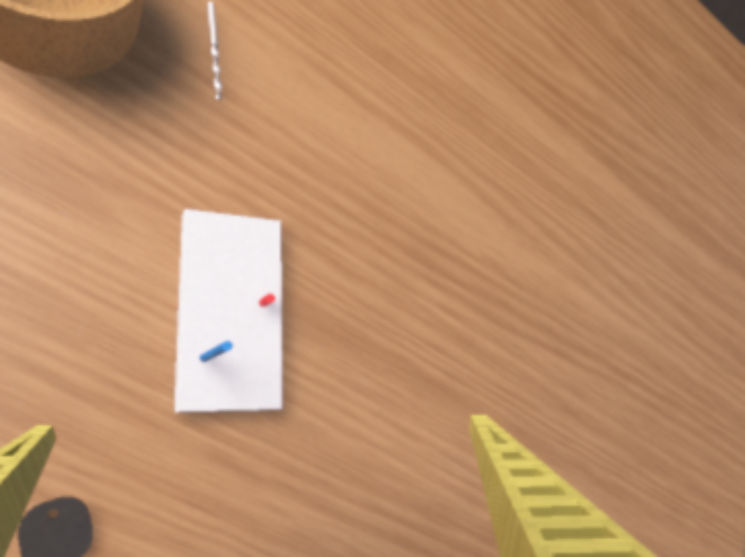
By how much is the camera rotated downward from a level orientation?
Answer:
58°.
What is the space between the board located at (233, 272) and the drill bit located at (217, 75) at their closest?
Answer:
6.9 centimeters.
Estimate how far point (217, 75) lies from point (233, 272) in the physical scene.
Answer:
11.3 centimeters.
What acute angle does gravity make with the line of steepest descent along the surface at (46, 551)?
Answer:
90°.
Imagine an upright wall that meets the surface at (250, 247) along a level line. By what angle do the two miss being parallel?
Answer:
90°.
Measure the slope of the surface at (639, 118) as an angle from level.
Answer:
0°.
